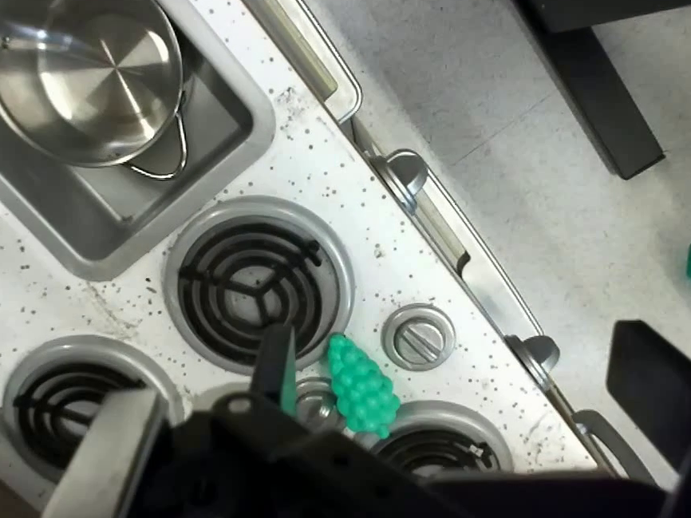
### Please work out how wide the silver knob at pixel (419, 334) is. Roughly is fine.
0.05m

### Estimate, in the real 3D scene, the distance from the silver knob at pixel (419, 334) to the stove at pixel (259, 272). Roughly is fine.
0.12m

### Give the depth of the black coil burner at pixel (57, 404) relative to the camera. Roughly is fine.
0.42m

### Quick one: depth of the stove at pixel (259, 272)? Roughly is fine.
0.40m

